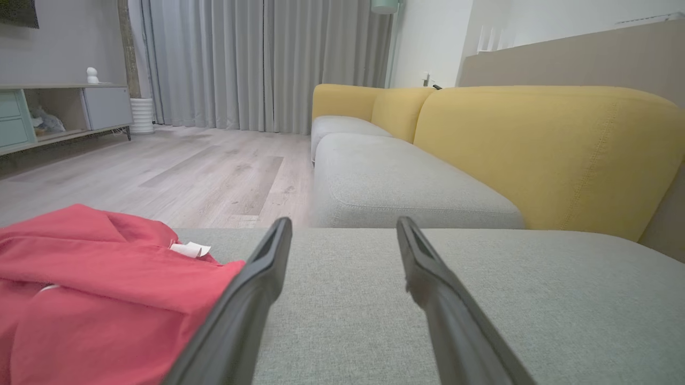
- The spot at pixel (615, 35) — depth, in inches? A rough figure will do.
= 31
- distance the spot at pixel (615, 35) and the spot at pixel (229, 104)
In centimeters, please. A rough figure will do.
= 350
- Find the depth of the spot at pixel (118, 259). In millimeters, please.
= 208
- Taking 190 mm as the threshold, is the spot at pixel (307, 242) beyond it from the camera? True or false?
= true
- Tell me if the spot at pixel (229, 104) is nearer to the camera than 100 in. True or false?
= false
